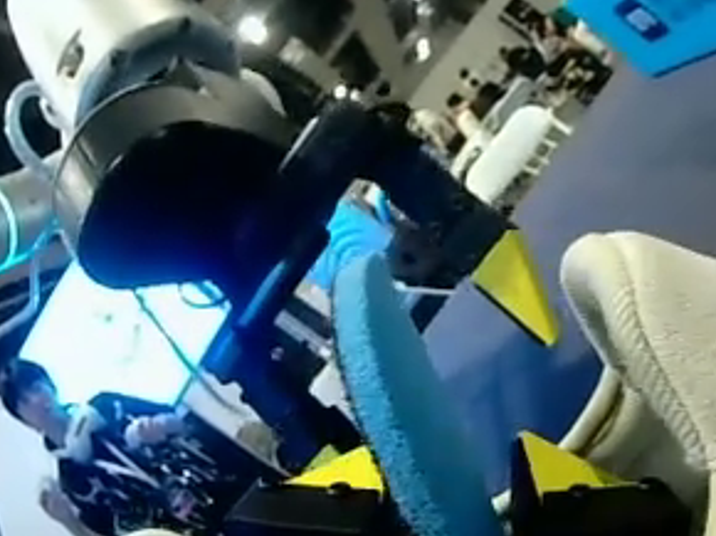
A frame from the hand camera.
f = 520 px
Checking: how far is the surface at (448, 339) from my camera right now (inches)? 26.8 in
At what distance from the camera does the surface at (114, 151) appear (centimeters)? 13.8 cm
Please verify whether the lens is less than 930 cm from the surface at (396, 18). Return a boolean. true
